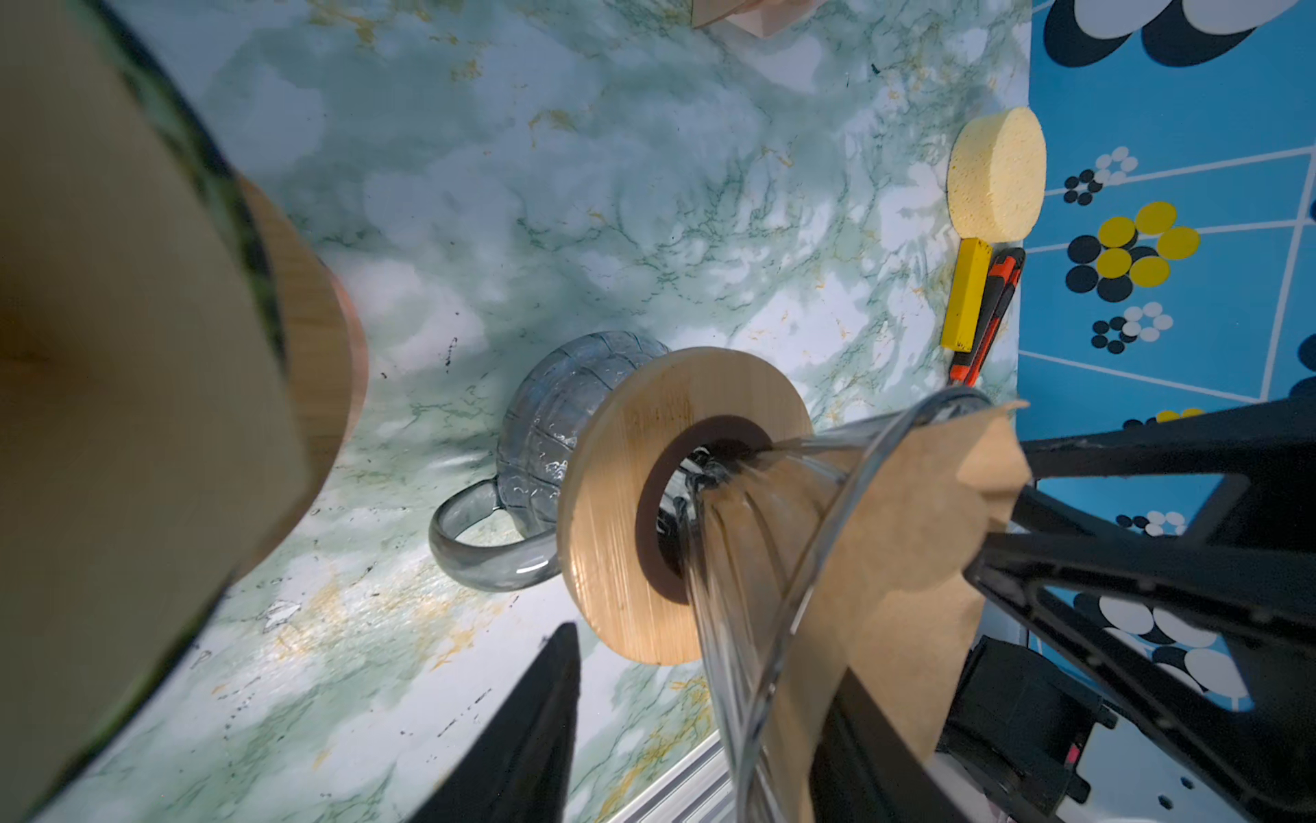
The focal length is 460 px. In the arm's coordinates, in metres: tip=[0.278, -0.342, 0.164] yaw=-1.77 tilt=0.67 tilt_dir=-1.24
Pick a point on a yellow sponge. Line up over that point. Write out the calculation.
Yellow sponge: at (997, 171)
Spot straight below the gripper: (592, 554)
Offset right in the picture ≈ 0.376 m
Offset up in the picture ≈ 0.164 m
Picture right, in the arm's axes = (cos(yaw), sin(yaw)) = (cos(-1.77), sin(-1.77)) = (-0.198, -0.980)
Picture up, in the arm's axes = (-sin(yaw), cos(yaw)) = (0.980, -0.198)
Move = offset right * picture right + offset up * picture up = 0.376 * (-0.198, -0.980) + 0.164 * (0.980, -0.198) = (0.086, -0.401) m
Target = tip + move = (0.278, -0.342) + (0.086, -0.401) = (0.364, -0.743) m
Length of the move = sqrt(0.086^2 + (-0.401)^2) = 0.410 m
Lined up to begin with (within 0.02 m)? 0.410 >= 0.02, so no
